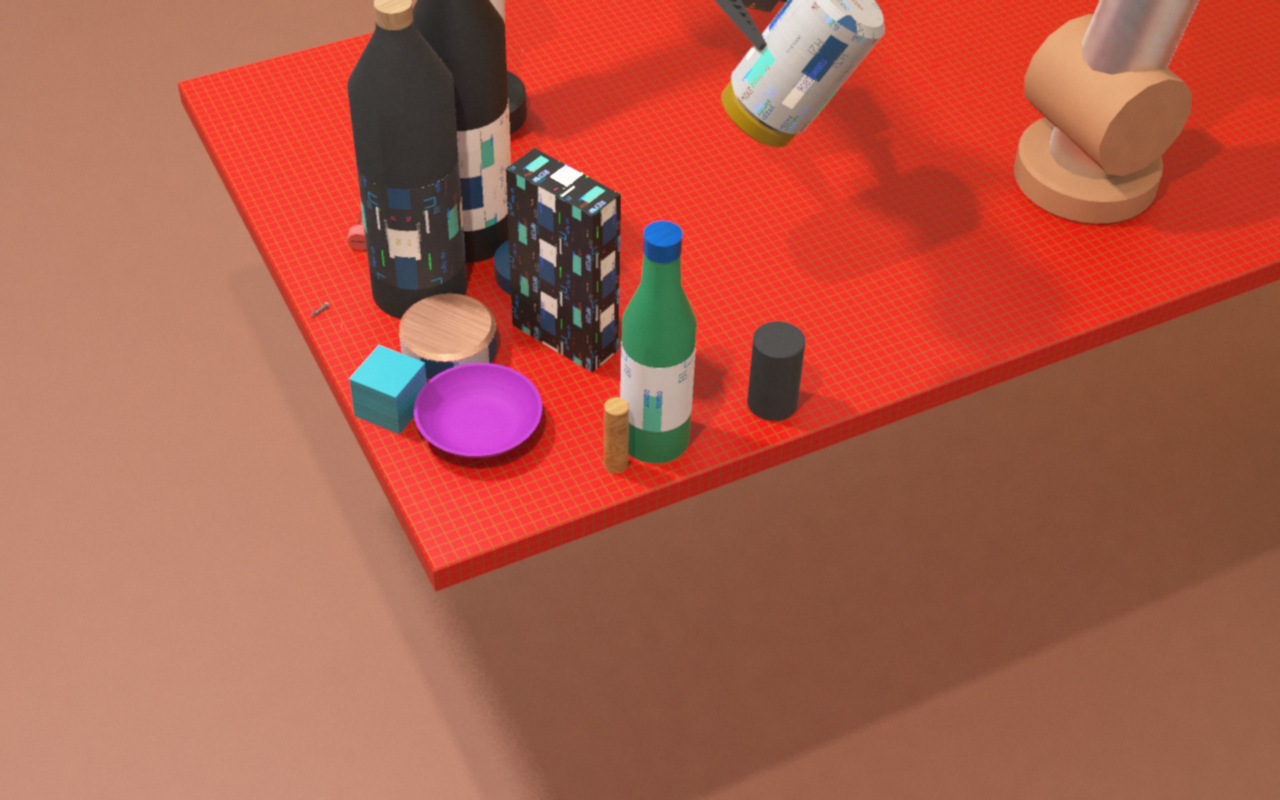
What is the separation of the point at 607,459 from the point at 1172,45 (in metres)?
0.66

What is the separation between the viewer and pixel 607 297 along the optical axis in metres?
1.52

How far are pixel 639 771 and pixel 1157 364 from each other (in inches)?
42.95

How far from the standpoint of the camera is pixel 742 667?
232.5 cm

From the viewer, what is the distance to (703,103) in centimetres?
183.6

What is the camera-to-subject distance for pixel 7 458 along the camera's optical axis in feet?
8.36

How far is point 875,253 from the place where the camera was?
1.68 meters

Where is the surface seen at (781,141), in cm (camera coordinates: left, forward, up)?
(-11.0, 136.8, 20.1)

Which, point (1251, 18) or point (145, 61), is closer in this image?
point (1251, 18)

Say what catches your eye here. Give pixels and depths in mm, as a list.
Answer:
- block (387, 388): 1479 mm
- cylinder (616, 435): 1445 mm

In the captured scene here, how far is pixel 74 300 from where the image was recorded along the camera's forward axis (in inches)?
109.42

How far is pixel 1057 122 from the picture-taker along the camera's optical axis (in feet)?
5.54

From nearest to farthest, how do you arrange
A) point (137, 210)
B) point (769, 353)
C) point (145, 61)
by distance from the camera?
point (769, 353)
point (137, 210)
point (145, 61)

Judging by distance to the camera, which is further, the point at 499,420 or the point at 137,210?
the point at 137,210

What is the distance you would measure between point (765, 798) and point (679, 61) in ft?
3.01

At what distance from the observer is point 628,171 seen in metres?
1.76

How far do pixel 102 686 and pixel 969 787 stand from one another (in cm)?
111.8

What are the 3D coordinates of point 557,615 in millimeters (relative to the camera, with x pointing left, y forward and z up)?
(111, 2377, -291)
